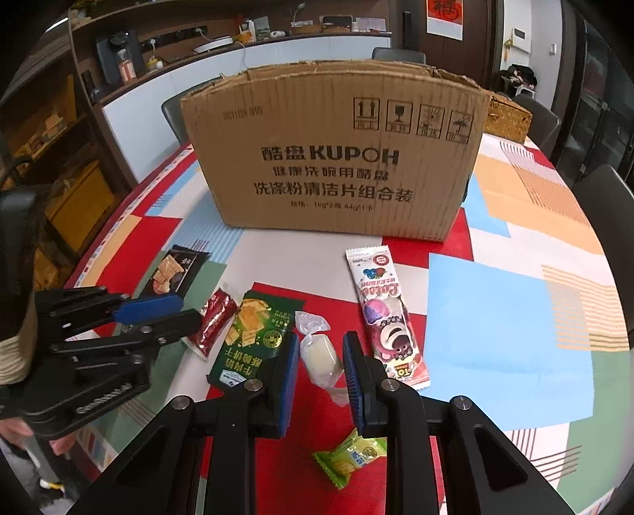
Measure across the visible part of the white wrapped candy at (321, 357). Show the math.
Real size ≈ 1.7 cm
Edge pixels: (303, 364), (336, 353)
Apparent size = √((336 - 303)² + (364 - 353)²) = 35 px
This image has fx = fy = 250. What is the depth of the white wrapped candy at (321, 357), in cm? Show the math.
Distance from the camera = focal length · real size / apparent size = 250 · 1.7 / 35 = 12.1 cm
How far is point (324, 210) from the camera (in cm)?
21.4
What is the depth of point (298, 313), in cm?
13.9
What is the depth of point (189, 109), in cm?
14.0
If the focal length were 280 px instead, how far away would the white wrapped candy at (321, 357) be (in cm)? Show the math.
Distance from the camera = focal length · real size / apparent size = 280 · 1.7 / 35 = 13.6 cm
